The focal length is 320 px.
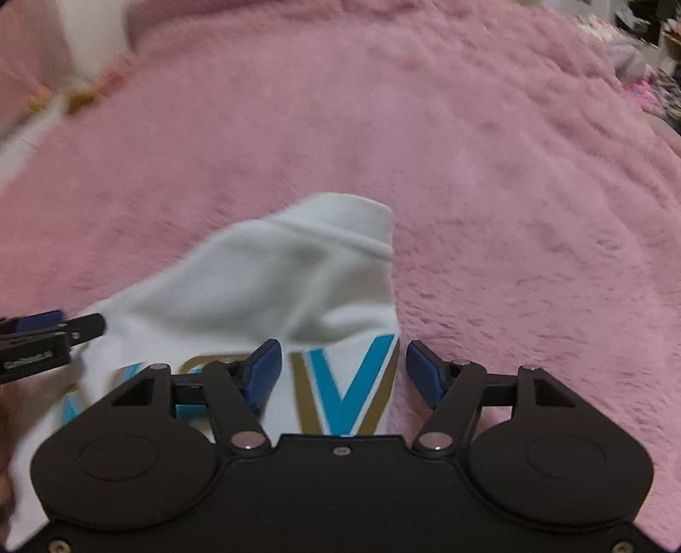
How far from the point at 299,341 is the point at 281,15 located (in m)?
1.388

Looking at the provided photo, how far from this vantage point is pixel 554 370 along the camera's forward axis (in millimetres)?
135

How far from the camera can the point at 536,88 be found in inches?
13.89

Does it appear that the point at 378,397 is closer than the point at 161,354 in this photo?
Yes

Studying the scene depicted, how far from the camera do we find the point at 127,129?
0.482 m

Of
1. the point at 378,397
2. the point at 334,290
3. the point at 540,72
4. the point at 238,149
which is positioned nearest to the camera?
the point at 378,397

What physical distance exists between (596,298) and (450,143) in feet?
0.637

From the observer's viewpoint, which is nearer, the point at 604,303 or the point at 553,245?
the point at 604,303

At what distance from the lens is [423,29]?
27.79 inches

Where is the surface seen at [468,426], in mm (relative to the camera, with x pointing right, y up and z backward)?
(28, -34, -61)

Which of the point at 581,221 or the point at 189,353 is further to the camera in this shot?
the point at 581,221

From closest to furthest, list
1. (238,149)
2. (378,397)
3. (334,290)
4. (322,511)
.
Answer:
(322,511), (378,397), (334,290), (238,149)

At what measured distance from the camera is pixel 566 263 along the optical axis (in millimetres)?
174

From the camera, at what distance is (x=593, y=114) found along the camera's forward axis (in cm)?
29.2

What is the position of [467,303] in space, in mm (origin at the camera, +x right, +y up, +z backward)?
(70, -16, -168)

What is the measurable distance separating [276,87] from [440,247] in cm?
41.8

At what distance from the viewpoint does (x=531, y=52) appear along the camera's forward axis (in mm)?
520

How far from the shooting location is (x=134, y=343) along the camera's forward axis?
15.8 cm

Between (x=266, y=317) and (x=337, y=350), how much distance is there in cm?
3.9

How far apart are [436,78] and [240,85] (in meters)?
0.346

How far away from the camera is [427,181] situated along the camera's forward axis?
24.0 centimetres

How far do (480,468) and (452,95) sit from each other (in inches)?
16.38

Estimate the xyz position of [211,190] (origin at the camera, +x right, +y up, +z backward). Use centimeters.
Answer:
(-12.6, 8.1, -27.8)
